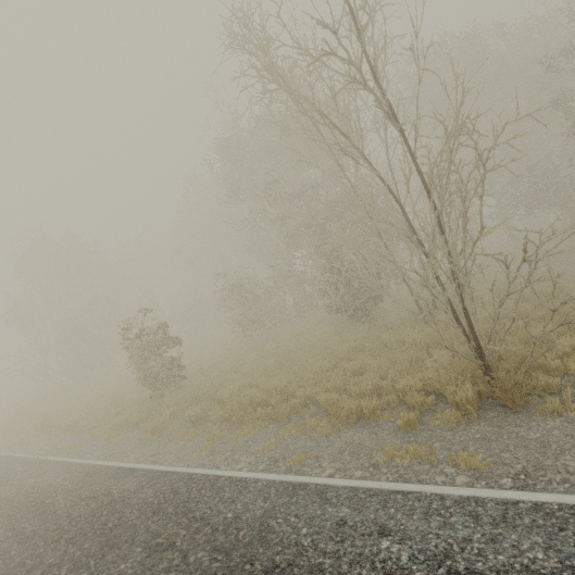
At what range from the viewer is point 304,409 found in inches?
349

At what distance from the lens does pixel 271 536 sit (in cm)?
449

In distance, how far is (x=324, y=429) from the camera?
724 centimetres

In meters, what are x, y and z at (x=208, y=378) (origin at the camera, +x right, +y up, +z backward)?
(-3.57, -4.06, -15.25)

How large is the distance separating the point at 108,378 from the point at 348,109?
79.4ft

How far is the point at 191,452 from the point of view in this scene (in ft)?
27.2

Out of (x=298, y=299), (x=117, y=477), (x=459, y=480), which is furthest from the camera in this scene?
(x=298, y=299)

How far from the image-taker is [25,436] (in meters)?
15.6

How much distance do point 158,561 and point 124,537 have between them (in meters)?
1.14

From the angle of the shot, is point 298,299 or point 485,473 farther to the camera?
point 298,299

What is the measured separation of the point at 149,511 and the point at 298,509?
2.83 m

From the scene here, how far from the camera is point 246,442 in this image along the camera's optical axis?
26.0 ft

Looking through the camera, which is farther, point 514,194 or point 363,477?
point 514,194

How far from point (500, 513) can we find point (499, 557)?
616mm

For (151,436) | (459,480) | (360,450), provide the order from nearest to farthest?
1. (459,480)
2. (360,450)
3. (151,436)

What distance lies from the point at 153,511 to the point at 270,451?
240 centimetres

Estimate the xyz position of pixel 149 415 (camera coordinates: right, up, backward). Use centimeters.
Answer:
(-517, -478, -1264)

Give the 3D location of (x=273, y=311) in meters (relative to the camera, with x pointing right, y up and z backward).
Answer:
(-1.03, -1.62, -23.45)

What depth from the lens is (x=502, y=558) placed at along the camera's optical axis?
3406 mm

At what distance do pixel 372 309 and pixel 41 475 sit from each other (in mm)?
13027

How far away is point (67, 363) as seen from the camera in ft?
92.2

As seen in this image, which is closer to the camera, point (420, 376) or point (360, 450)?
point (360, 450)

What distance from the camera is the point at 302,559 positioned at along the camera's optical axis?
3.99 m
